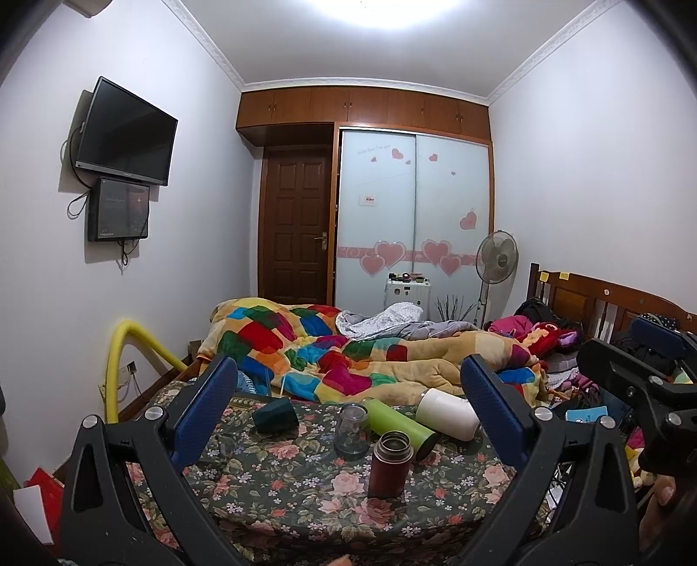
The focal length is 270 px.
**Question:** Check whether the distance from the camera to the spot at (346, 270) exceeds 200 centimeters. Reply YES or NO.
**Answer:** YES

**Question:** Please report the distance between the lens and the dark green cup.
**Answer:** ~46.9 centimeters

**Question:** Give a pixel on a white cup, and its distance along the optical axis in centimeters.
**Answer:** (449, 413), 45.8 centimeters

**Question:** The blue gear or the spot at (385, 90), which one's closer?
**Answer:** Blue gear not found

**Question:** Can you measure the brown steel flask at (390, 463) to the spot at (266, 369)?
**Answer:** ~56.6 centimeters

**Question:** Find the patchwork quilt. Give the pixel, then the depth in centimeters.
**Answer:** (331, 348), 105.5 centimeters

